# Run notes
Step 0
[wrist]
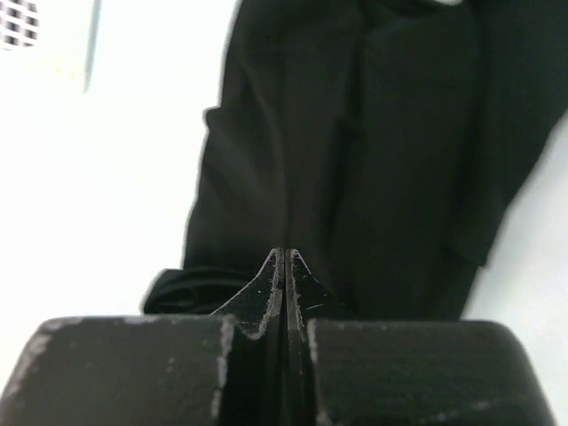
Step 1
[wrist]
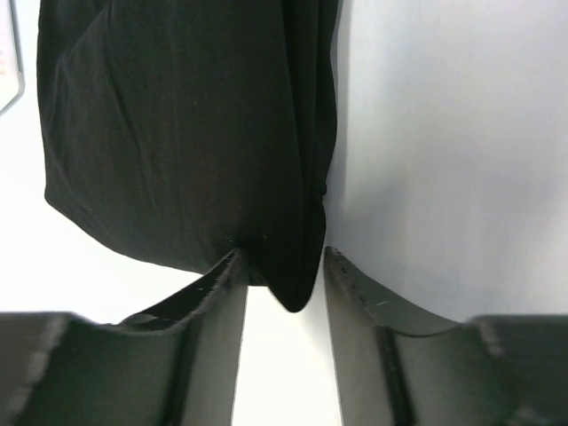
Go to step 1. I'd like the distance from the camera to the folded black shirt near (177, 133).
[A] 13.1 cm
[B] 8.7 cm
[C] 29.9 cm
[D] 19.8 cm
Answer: A
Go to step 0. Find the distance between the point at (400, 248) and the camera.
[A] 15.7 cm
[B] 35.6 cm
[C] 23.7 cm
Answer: A
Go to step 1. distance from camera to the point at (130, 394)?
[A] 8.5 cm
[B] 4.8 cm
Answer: B
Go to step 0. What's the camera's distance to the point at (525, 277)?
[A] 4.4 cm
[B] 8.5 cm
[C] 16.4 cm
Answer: C
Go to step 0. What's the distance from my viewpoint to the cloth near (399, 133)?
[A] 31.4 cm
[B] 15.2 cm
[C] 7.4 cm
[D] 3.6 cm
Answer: B
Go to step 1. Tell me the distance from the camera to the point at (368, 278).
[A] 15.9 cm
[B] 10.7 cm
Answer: B
